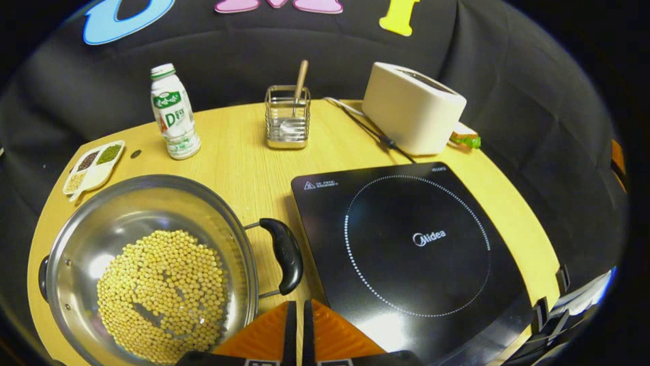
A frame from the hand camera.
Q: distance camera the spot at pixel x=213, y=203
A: 7.7 inches
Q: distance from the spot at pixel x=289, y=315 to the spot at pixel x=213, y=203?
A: 5.7 inches
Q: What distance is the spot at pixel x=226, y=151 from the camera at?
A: 14.8 inches
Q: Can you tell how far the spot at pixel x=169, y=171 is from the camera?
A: 12.7 inches
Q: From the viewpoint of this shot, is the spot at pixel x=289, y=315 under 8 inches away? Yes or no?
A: yes
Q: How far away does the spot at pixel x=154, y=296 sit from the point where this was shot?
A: 6.1 inches
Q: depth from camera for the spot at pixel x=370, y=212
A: 9.5 inches
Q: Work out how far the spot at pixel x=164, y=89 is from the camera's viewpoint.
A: 9.6 inches
